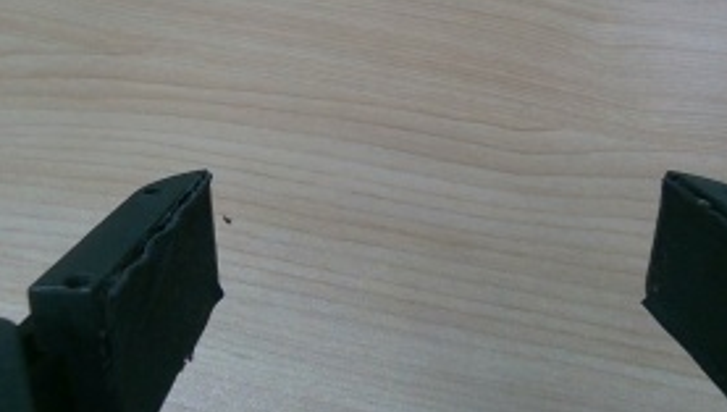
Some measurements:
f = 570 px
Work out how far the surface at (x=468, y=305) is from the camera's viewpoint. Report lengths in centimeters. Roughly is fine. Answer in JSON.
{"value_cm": 15}
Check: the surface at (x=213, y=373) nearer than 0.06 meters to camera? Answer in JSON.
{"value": false}
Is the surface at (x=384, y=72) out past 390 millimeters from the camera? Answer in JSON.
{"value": false}
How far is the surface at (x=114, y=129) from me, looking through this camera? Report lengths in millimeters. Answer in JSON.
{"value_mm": 195}
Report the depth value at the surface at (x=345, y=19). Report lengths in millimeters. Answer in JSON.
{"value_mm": 224}
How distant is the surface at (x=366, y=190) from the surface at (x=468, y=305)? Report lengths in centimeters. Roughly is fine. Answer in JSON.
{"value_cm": 5}
